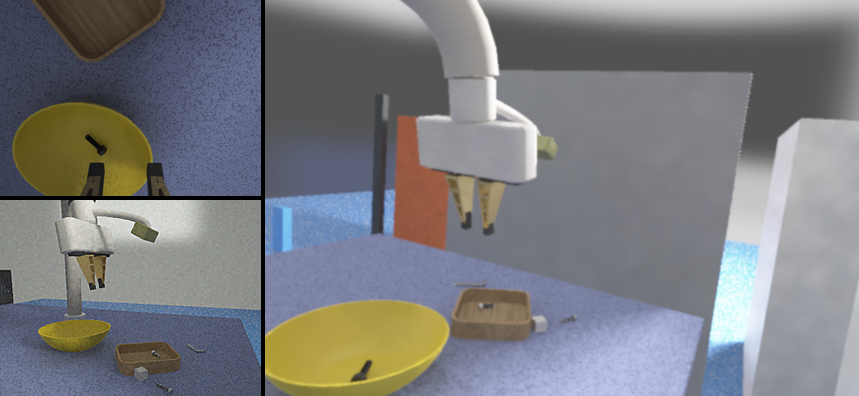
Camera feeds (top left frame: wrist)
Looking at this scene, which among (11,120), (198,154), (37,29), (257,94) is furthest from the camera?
(198,154)

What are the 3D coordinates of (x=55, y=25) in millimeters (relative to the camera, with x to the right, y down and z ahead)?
(-81, -79, 229)

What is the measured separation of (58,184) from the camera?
33.6cm

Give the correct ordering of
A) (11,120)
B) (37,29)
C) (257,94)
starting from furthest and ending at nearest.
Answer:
(11,120) > (257,94) > (37,29)

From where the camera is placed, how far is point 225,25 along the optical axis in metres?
0.253

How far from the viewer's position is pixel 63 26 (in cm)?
24.5

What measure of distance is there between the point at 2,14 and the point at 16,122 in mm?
155

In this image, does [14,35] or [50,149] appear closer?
[14,35]

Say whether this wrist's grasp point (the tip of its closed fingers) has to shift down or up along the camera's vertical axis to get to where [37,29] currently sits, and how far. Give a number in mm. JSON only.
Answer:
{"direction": "up", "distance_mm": 127}

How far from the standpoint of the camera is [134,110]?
0.311 metres

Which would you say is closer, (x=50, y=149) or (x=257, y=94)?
(x=257, y=94)

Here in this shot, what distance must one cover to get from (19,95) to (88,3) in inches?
6.39

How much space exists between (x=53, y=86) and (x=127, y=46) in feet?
0.380

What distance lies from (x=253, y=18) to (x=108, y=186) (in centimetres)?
31.1

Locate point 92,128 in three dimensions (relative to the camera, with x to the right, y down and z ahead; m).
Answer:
(-0.058, 0.047, 0.323)

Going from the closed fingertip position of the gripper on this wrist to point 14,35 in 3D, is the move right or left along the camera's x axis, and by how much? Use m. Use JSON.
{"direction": "left", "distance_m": 0.139}

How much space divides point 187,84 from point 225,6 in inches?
4.07

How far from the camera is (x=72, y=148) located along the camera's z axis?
0.342 metres

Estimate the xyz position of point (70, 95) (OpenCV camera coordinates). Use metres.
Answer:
(-0.084, -0.003, 0.300)

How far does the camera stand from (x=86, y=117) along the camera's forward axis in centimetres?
31.3

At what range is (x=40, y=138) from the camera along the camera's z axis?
311 millimetres

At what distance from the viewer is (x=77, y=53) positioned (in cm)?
24.4

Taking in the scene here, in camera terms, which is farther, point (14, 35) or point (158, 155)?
point (158, 155)

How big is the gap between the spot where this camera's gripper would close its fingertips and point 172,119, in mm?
194

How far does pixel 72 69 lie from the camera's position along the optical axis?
281 millimetres

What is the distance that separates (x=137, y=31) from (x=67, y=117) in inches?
6.39

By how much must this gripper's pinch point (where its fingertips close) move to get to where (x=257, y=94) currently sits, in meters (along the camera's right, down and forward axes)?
(0.182, -0.049, 0.162)
